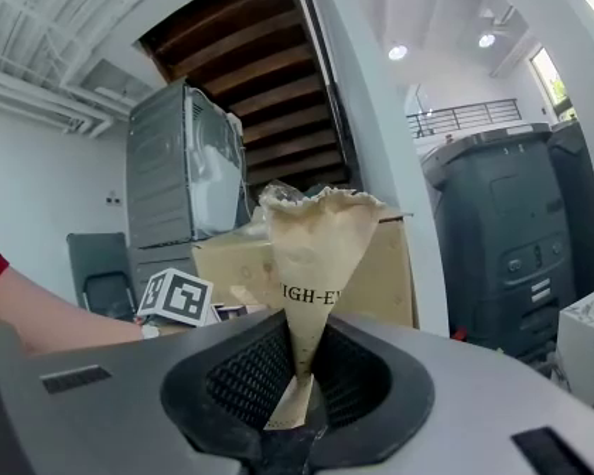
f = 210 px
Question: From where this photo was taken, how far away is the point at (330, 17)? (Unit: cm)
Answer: 76.9

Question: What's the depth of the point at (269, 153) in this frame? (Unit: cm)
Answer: 210.9

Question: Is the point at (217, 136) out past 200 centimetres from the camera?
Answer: no

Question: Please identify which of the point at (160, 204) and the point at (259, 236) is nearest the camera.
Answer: point at (259, 236)

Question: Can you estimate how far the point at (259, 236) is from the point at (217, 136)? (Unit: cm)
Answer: 83.5

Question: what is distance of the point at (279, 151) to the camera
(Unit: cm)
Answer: 207.7

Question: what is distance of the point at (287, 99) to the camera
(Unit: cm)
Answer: 156.7

